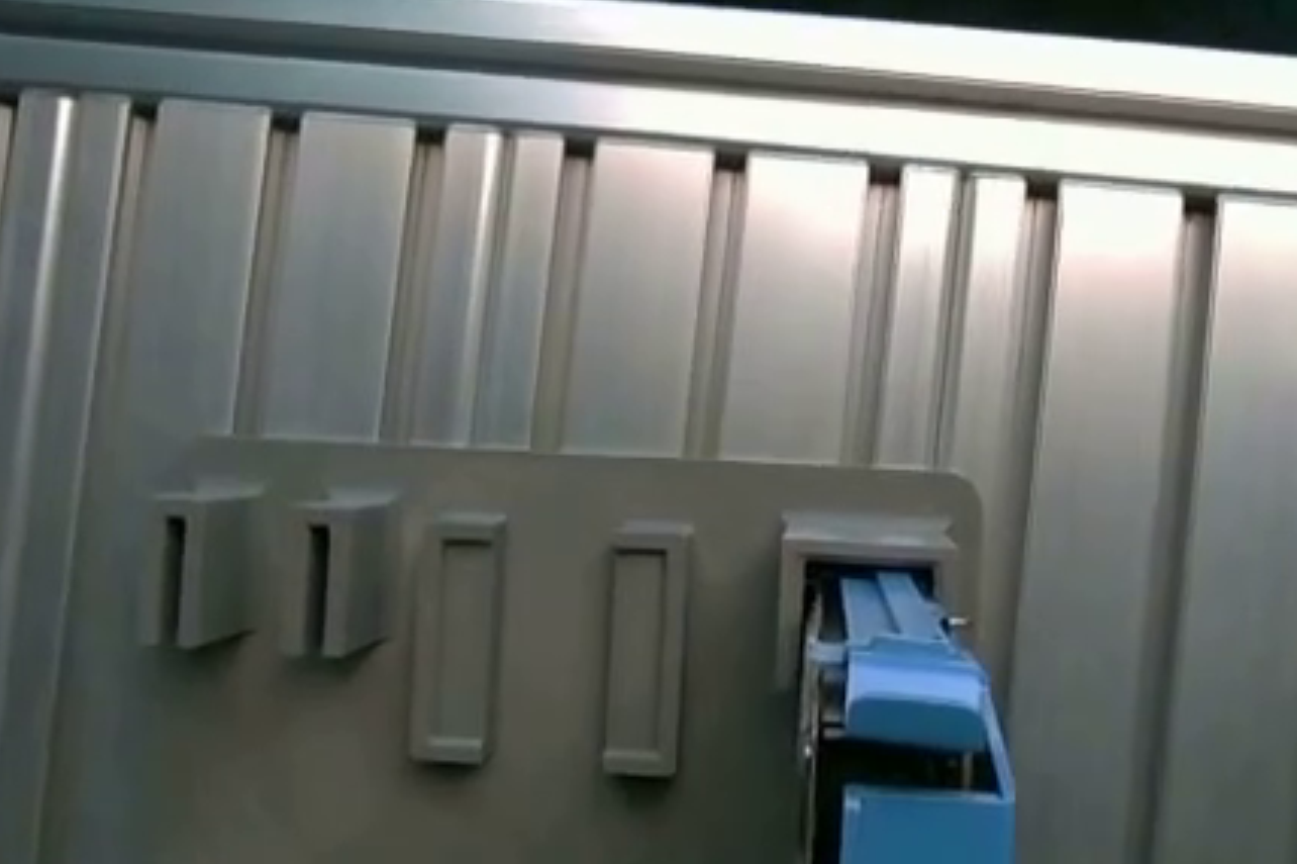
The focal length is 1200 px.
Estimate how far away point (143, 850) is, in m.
0.30
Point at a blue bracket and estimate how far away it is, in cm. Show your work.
Position in the image: (925, 853)
Opposite edges: (843, 797), (1013, 794)
Size in the image = sqrt((1013 - 843)^2 + (797 - 794)^2) = 170 px
Physical size: about 2.1 cm
Depth = focal length * physical size / size in the image = 1200 * 2.1 / 170 = 14.8 cm
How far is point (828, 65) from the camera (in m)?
0.30
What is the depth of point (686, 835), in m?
0.29
